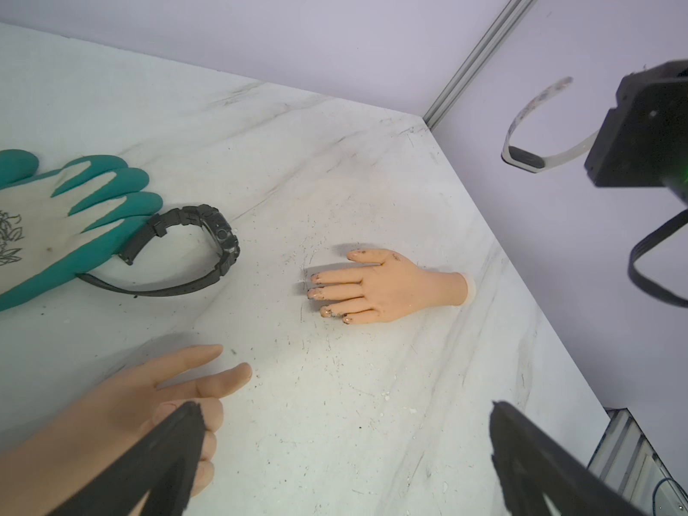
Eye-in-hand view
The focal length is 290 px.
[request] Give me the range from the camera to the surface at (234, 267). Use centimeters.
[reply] Depth: 31.6 centimeters.
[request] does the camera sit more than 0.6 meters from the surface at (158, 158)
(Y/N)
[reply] N
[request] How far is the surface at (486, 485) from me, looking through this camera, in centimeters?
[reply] It's 33.3 centimeters away.
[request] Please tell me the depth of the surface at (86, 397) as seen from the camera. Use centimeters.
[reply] Approximately 19.2 centimeters.
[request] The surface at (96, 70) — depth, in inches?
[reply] It's 13.8 inches away.
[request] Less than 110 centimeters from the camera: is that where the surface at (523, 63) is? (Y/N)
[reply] Y
